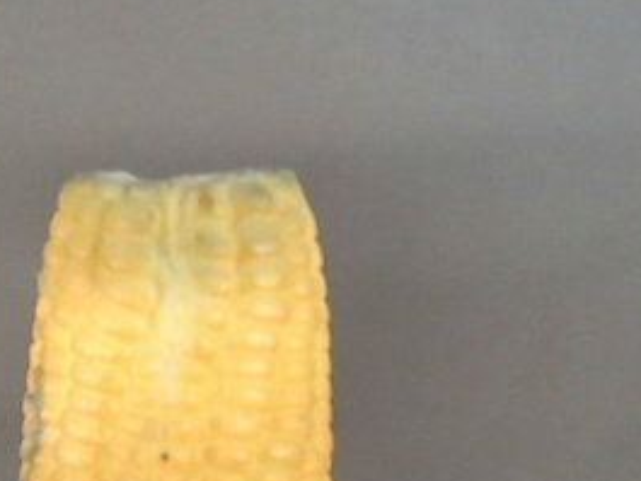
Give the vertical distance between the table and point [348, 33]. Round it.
Its height is 0cm.

